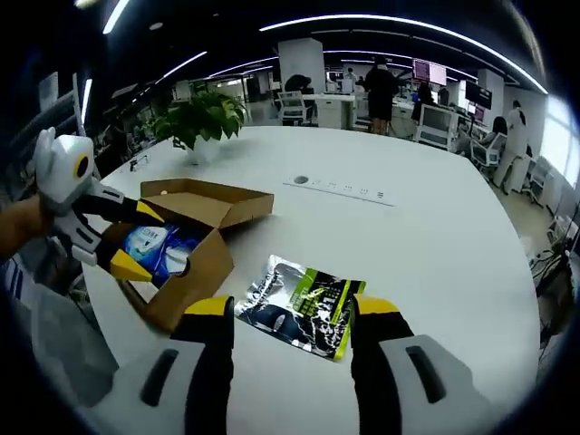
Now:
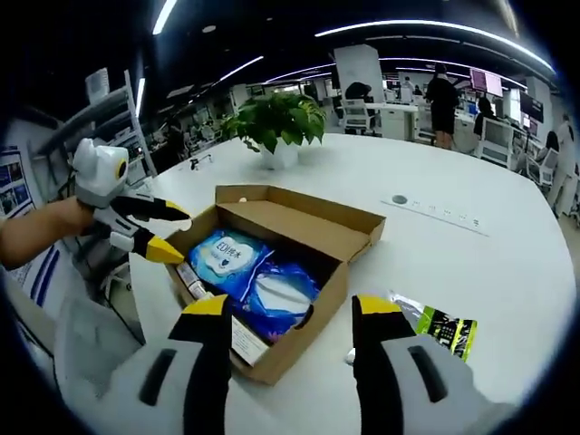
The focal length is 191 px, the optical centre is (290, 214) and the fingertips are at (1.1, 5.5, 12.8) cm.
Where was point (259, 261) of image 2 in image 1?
[167, 237]
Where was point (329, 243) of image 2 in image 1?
[212, 216]
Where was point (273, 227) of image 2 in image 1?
[179, 211]
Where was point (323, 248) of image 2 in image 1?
[206, 221]
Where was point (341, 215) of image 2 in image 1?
[226, 194]
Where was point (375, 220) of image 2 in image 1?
[254, 195]
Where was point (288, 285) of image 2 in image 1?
[185, 252]
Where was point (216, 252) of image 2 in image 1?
[141, 237]
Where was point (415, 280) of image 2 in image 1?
[302, 246]
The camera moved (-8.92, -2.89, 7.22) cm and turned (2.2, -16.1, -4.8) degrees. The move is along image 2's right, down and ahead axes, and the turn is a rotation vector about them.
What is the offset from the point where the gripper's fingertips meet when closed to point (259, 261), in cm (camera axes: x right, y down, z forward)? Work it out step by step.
Match in image 1: (167, 237)
Lens distortion: too large to triangulate
Estimated depth ≈ 27.2 cm
Right of the camera ≈ -4.6 cm
Down from the camera ≈ 6.9 cm
From the fingertips = (right, down, depth) - fingertips = (-4.6, 6.9, 27.2) - (1.1, 5.5, 12.8) = (-5.7, 1.4, 14.4) cm
Would the fingertips close on that exact spot? no
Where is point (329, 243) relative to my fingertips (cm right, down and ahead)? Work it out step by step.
Match in image 1: (212, 216)
Lens distortion: too large to triangulate
Estimated depth ≈ 25.5 cm
Right of the camera = (x - centre x) · depth / focal length = (329 - 290) · 25.5 / 191 = 5.2 cm
Down from the camera = (y - centre y) · depth / focal length = (243 - 214) · 25.5 / 191 = 3.9 cm
From the fingertips = (right, down, depth) - fingertips = (5.2, 3.9, 25.5) - (1.1, 5.5, 12.8) = (4.1, -1.6, 12.7) cm
Would the fingertips close on that exact spot? no
